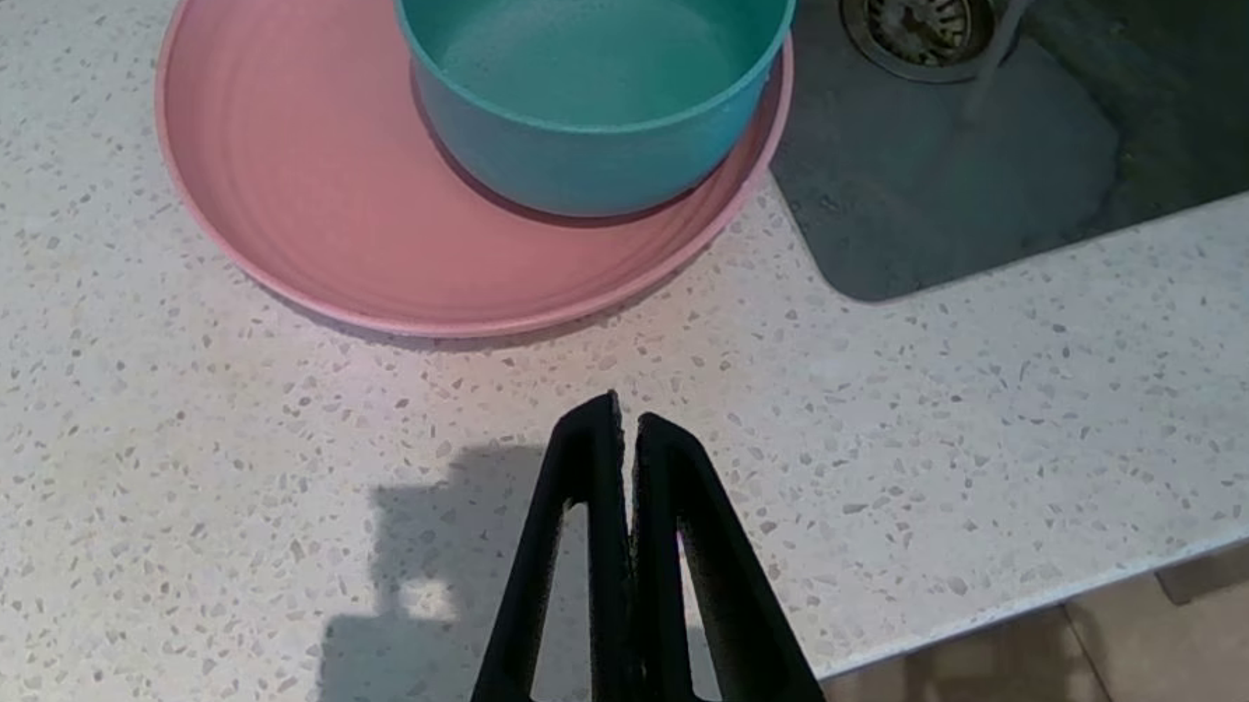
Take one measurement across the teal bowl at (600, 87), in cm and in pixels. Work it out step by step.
True size ≈ 9.3 cm
Edge pixels: (416, 87), (762, 87)
Size in the image = 762 − 416 = 346 px
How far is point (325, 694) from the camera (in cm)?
24.4
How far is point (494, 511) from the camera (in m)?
0.26
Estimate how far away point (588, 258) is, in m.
0.28
